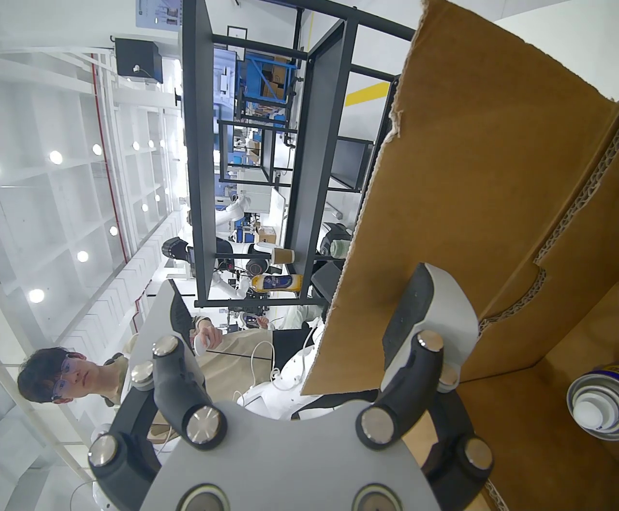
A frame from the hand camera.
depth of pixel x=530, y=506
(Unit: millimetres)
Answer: Somewhere near 146 millimetres.
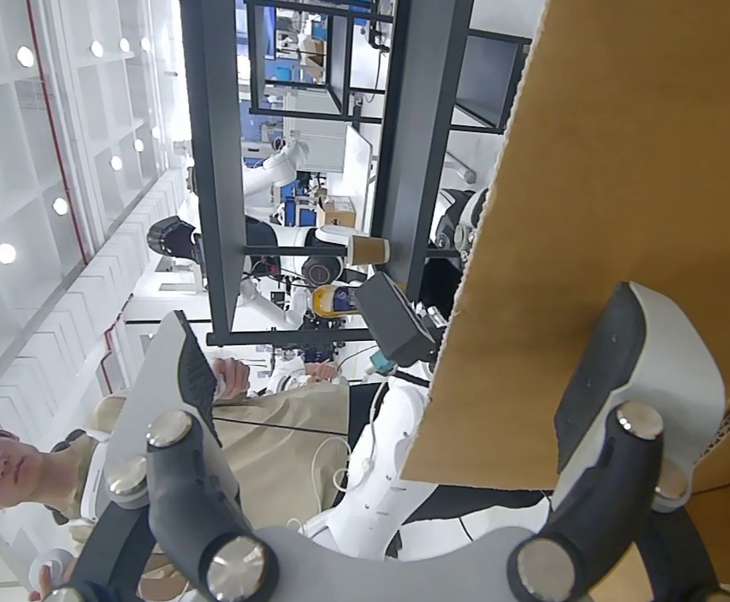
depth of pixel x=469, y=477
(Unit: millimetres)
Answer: Somewhere near 160 millimetres.
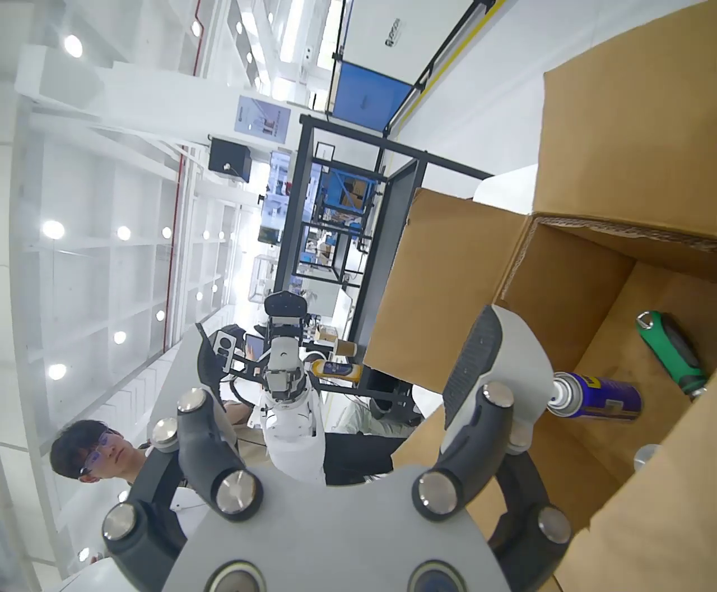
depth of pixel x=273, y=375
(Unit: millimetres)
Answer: Somewhere near 368 millimetres.
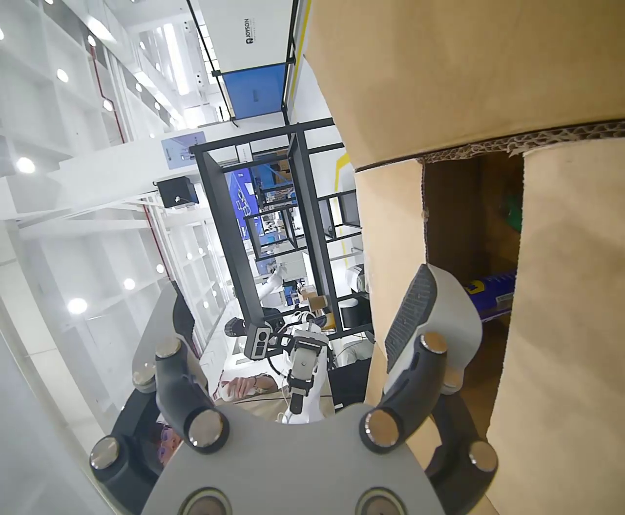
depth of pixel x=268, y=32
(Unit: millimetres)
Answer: Somewhere near 2528 millimetres.
